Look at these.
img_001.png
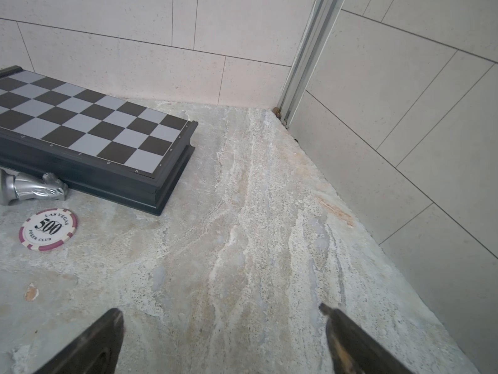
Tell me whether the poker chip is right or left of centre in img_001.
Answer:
left
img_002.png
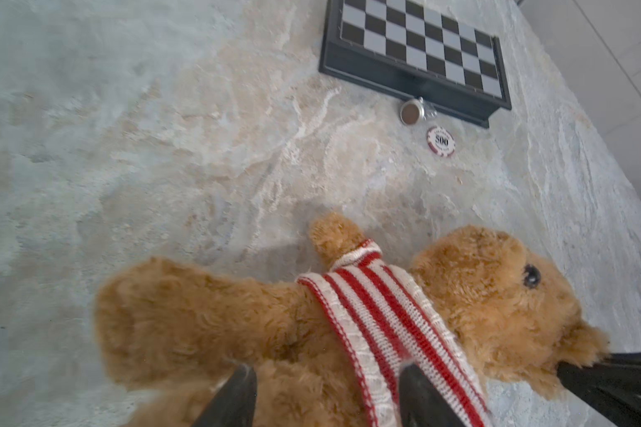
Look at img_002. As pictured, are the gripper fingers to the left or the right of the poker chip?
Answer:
left
